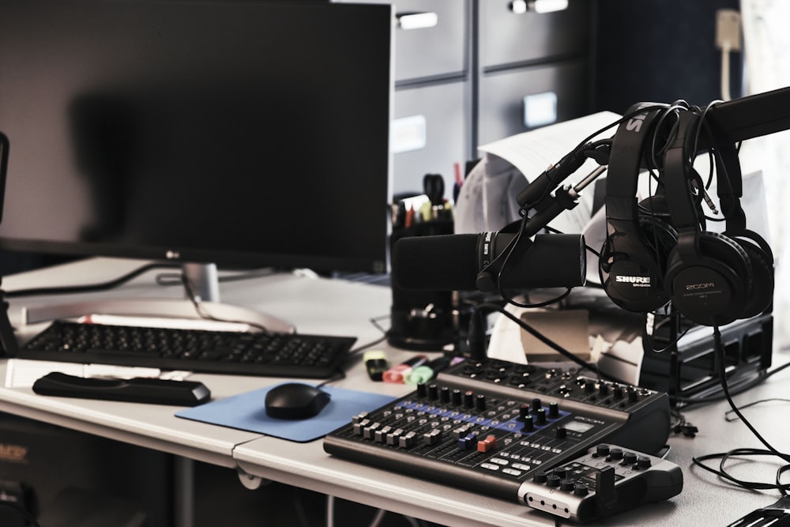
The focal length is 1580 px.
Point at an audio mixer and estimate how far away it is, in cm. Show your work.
Position in the image: (502, 426)
Opposite edges: (324, 442), (667, 409)
Apparent span = √((667 − 324)² + (442 − 409)²) = 345 px
Actual span ≈ 37.7 cm
Distance from the camera = focal length × actual span / apparent span = 1580 × 37.7 / 345 = 172.7 cm
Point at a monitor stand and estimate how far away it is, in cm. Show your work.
Position in the image: (166, 306)
Opposite edges: (24, 308), (289, 322)
Apparent span = √((289 − 24)² + (322 − 308)²) = 265 px
Actual span ≈ 38.1 cm
Distance from the camera = focal length × actual span / apparent span = 1580 × 38.1 / 265 = 227.2 cm
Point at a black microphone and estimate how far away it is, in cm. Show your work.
Position in the image: (479, 259)
Opposite edges: (392, 264), (586, 261)
Apparent span = √((586 − 392)² + (264 − 261)²) = 194 px
Actual span ≈ 19.6 cm
Distance from the camera = focal length × actual span / apparent span = 1580 × 19.6 / 194 = 159.6 cm
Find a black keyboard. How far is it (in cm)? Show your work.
Position in the image: (191, 349)
Opposite edges: (28, 342), (345, 356)
Apparent span = √((345 − 28)² + (356 − 342)²) = 317 px
Actual span ≈ 41.8 cm
Distance from the camera = focal length × actual span / apparent span = 1580 × 41.8 / 317 = 208.3 cm
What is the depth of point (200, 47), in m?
2.124
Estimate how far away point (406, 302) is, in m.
2.141
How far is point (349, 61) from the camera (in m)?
2.057
